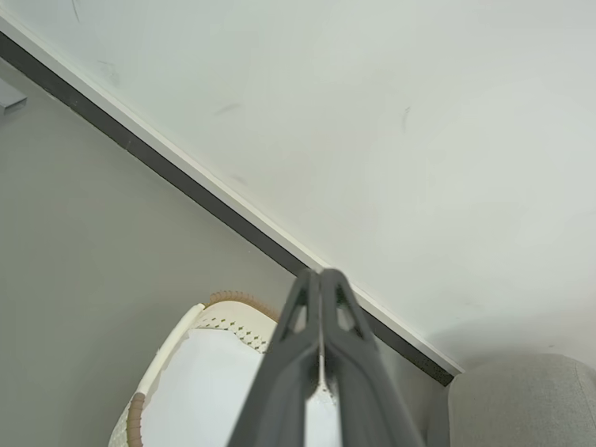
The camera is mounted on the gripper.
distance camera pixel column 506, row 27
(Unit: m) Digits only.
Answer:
0.486
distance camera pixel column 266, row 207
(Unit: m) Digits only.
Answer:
0.725
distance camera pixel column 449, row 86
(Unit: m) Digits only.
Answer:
0.539
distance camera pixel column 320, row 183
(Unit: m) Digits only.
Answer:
0.670
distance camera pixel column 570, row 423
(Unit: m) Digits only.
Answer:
0.509
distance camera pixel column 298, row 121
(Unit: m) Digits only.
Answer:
0.618
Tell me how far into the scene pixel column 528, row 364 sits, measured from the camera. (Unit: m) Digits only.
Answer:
0.620
